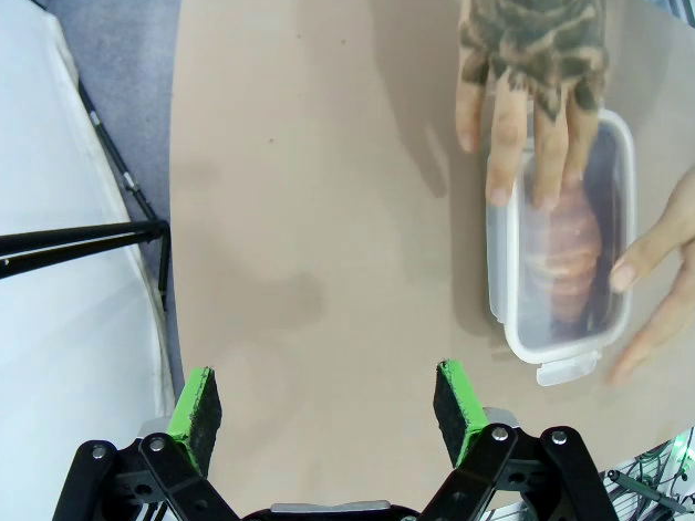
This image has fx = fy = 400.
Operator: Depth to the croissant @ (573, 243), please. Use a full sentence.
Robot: Looking through the camera, the croissant @ (573, 243) is about 29.2 cm away.
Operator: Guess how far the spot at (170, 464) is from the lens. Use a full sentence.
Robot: The spot at (170, 464) has a depth from the camera of 8.3 cm.
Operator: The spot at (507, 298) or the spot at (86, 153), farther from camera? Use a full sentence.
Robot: Between the spot at (507, 298) and the spot at (86, 153), the object deeper in the scene is the spot at (86, 153).
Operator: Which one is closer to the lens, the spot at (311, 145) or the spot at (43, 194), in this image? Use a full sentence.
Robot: Comparing how far the spot at (311, 145) and the spot at (43, 194) are from the camera, the nearer is the spot at (311, 145).
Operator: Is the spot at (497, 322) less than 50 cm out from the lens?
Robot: yes
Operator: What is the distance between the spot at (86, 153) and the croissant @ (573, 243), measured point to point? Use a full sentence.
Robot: The actual distance between the spot at (86, 153) and the croissant @ (573, 243) is close to 116.1 cm.
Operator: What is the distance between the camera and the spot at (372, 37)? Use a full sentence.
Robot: The distance from the camera to the spot at (372, 37) comes out to 28.1 cm.
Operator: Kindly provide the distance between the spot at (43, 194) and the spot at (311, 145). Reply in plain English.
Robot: Straight-line distance, the spot at (43, 194) to the spot at (311, 145): 77.8 cm.
